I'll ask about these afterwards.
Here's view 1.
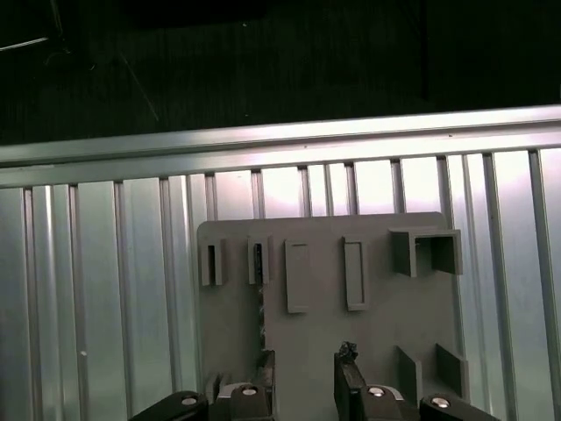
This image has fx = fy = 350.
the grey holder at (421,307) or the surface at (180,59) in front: The grey holder at (421,307)
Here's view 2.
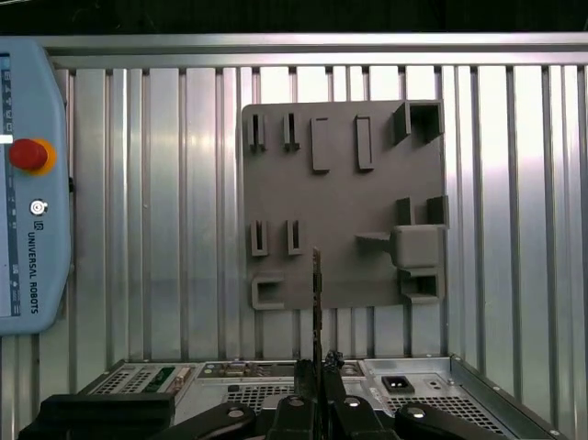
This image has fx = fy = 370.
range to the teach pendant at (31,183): 351 millimetres
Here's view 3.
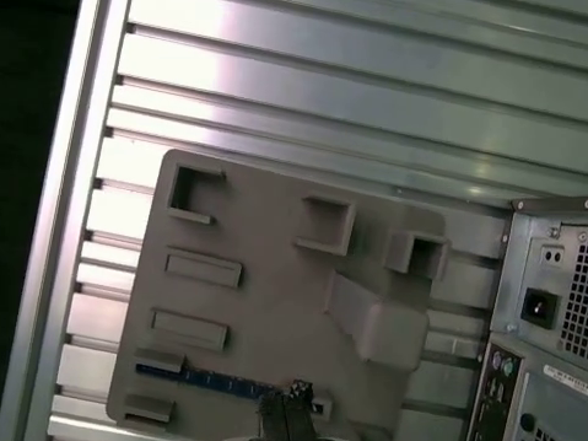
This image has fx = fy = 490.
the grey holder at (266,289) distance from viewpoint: 361 millimetres
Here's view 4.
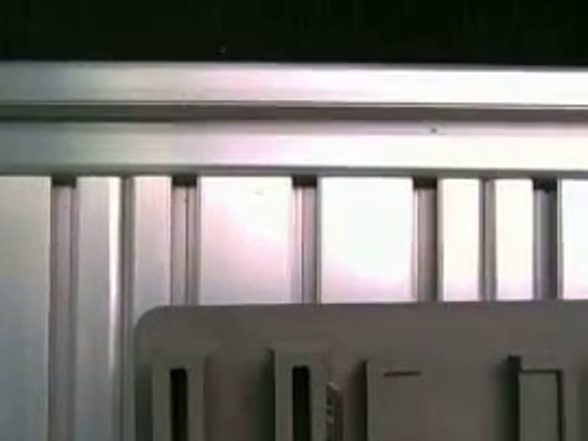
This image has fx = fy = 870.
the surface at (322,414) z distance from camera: 253 millimetres
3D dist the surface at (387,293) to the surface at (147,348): 79 millimetres
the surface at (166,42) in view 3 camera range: 359 millimetres
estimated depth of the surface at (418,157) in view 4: 289 millimetres
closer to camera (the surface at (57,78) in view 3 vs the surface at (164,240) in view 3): The surface at (164,240) in view 3
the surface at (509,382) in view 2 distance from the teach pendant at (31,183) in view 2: 530 millimetres
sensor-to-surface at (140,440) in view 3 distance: 359 millimetres
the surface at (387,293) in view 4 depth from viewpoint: 282 millimetres
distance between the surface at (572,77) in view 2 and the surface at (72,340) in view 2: 609 millimetres
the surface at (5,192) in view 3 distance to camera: 1089 millimetres
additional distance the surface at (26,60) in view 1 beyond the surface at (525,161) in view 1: 772 millimetres
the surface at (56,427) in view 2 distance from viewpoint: 234 millimetres
